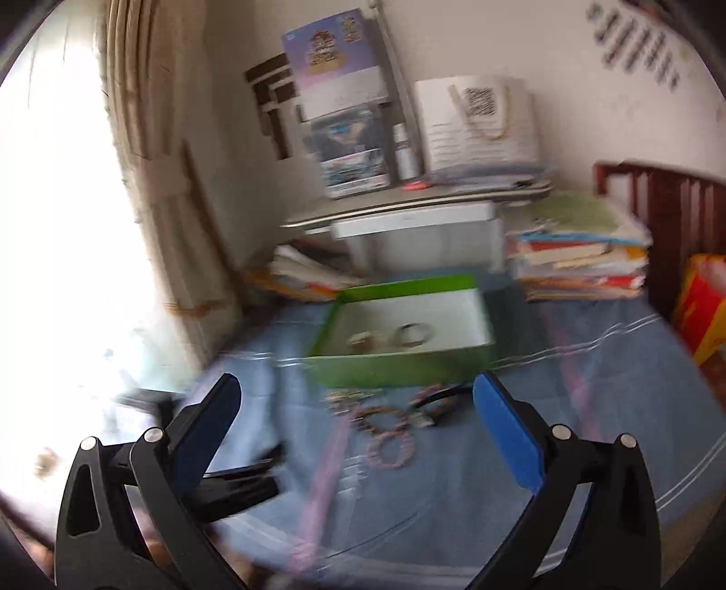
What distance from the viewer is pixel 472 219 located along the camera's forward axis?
38.2 centimetres

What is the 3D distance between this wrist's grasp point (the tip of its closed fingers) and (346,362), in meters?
0.284

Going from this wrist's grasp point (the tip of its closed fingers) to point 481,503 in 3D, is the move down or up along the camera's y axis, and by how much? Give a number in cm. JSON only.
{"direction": "down", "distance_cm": 19.6}

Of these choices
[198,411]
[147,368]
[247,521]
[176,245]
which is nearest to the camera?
[198,411]

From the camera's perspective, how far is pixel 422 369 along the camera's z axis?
386mm

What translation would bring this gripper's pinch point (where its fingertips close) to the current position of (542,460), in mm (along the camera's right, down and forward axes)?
(52, 12, -72)

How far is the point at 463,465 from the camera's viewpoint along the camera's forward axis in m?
0.275

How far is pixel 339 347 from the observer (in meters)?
0.503

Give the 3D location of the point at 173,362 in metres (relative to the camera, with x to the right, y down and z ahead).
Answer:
(-0.472, 0.171, 0.581)

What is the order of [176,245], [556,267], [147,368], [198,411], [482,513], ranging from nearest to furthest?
[198,411] → [482,513] → [556,267] → [176,245] → [147,368]

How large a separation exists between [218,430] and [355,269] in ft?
2.135

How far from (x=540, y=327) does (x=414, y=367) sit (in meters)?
0.251

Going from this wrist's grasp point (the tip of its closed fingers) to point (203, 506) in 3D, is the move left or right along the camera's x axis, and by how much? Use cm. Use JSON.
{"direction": "left", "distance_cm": 11.2}

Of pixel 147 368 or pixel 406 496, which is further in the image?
pixel 147 368

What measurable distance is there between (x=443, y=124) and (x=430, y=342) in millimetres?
419

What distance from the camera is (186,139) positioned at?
499 mm

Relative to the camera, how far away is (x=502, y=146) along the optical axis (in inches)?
17.37

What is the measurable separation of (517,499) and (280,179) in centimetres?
83.5

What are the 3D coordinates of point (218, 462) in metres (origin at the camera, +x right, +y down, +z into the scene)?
(-0.223, 0.266, 0.345)

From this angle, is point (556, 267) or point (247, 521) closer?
point (247, 521)

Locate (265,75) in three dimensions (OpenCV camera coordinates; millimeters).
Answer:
(-249, -583, 543)

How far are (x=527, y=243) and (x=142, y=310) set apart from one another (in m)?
0.822

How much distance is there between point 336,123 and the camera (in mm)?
461

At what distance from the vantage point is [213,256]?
0.571 meters

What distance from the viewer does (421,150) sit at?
0.511 metres

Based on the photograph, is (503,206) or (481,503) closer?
(481,503)

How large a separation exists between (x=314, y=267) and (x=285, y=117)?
0.409 metres
